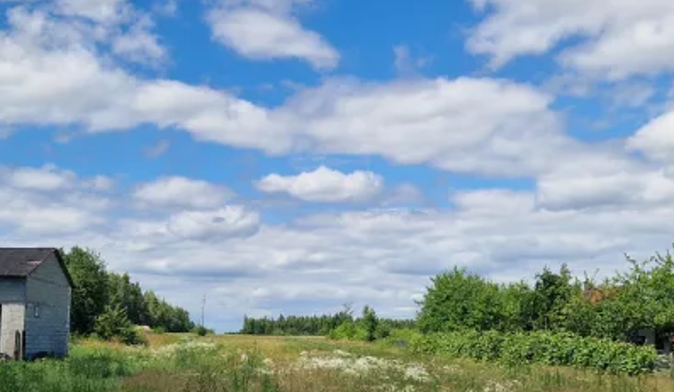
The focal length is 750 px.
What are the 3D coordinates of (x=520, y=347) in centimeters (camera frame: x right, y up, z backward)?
(866, -720, -3570)

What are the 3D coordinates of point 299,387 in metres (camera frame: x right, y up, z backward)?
(-0.87, -4.42, -16.93)

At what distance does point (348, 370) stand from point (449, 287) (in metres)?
39.6

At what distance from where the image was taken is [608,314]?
45.9 metres

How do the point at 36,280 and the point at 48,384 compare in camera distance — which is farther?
the point at 36,280

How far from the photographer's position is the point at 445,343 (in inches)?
1803

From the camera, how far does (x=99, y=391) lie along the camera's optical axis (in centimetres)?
1680

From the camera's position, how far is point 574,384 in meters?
20.7

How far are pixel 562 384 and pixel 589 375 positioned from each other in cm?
438

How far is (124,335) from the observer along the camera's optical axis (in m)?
56.0

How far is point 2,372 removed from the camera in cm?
2114

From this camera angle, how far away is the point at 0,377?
2013 centimetres

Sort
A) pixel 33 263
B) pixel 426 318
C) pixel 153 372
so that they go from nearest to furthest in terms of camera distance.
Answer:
1. pixel 153 372
2. pixel 33 263
3. pixel 426 318

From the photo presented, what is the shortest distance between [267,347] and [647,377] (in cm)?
2282

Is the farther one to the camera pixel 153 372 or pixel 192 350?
pixel 192 350

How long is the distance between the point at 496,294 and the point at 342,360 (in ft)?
108

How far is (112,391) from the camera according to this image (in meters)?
16.7

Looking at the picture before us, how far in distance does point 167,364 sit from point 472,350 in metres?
19.1

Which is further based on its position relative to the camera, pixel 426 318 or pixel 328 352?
pixel 426 318

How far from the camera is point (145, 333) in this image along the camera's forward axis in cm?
6721

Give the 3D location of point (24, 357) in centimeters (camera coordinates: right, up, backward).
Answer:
(-1449, -748, -3345)

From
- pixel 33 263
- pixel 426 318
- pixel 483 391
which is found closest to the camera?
pixel 483 391

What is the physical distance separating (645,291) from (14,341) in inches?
1371
